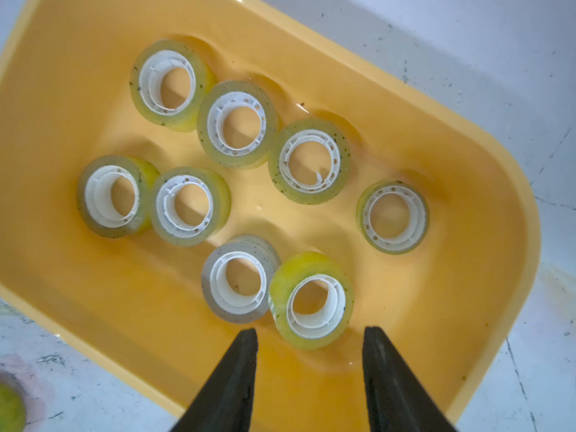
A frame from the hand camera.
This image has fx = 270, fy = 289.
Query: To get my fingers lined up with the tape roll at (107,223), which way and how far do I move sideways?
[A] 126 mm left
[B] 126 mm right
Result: [A] 126 mm left
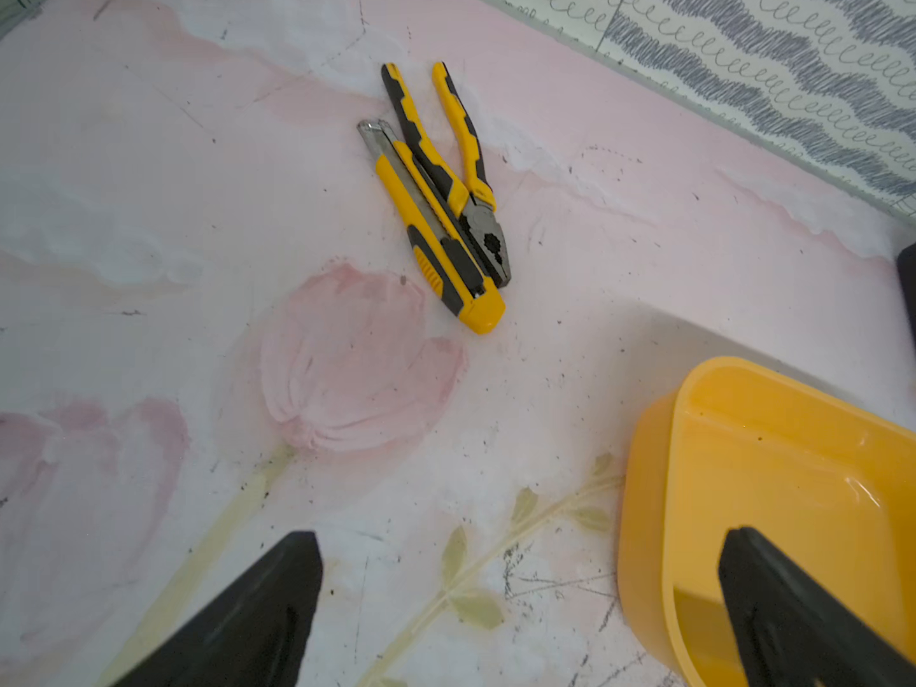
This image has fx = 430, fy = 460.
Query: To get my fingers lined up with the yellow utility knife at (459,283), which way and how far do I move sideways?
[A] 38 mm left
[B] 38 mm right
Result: [A] 38 mm left
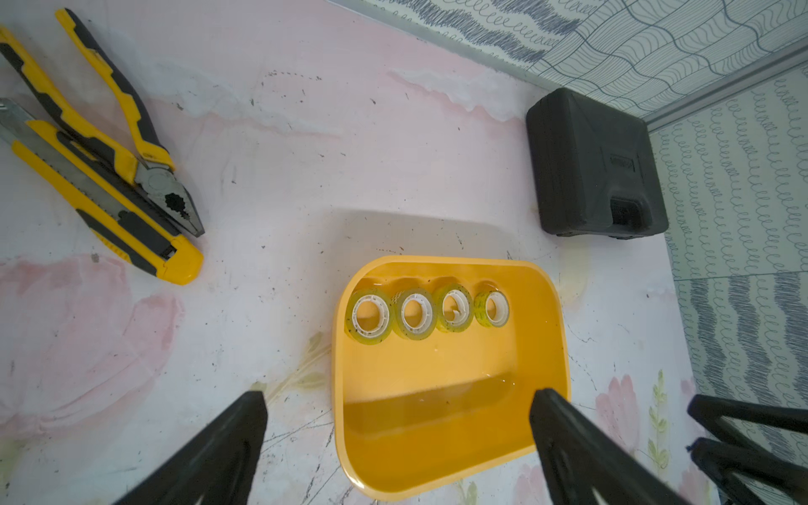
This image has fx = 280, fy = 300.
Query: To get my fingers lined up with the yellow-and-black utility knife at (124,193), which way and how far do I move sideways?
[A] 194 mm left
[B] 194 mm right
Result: [A] 194 mm left
